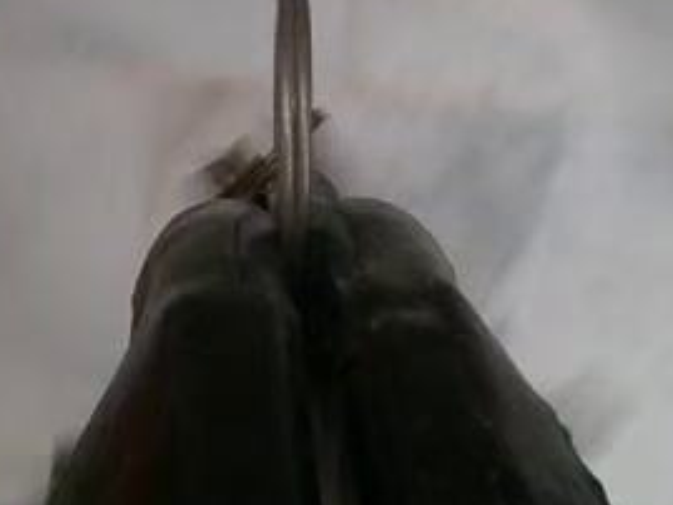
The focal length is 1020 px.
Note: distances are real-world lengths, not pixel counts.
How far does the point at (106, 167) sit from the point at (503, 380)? Looks like 619 mm.
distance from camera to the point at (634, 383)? The camera is 689 mm from the point at (634, 383).
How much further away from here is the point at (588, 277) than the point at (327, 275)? It's 599 mm farther away.
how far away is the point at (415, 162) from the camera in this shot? Estimated at 668 mm.
